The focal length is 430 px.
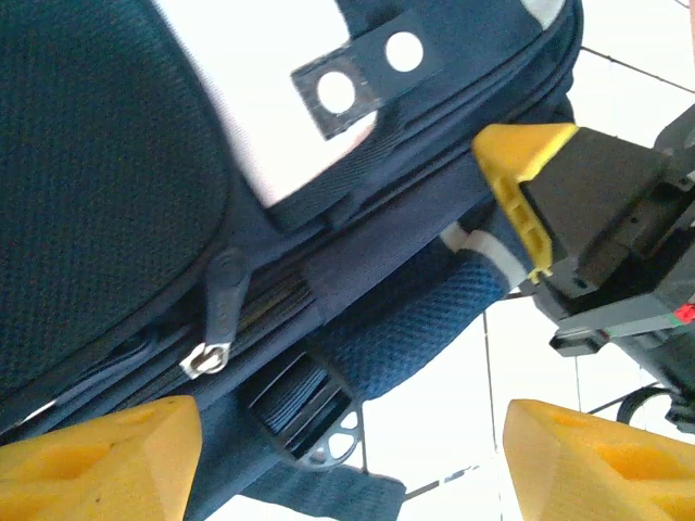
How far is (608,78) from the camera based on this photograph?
38.3 cm

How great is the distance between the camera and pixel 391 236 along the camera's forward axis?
177 mm

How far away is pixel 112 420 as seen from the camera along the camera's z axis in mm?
78

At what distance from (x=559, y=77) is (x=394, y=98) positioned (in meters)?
0.11

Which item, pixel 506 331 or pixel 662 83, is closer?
pixel 506 331

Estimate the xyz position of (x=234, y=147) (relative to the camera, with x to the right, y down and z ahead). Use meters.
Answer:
(-0.037, -0.038, 0.141)

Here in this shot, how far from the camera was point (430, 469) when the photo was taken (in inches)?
9.44

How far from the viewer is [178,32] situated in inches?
5.05

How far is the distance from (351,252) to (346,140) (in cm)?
4.3

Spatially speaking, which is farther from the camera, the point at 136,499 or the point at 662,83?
the point at 662,83

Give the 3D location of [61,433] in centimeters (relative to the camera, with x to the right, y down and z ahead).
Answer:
(-4.9, 2.9, 7.3)

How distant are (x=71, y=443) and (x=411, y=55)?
15.7 centimetres

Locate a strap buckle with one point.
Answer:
(315, 413)

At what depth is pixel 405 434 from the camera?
23.1 cm

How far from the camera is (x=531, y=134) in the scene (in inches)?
6.81

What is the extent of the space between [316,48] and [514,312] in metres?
0.22

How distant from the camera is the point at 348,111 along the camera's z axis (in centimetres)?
15.3

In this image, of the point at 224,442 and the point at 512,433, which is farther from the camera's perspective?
the point at 224,442
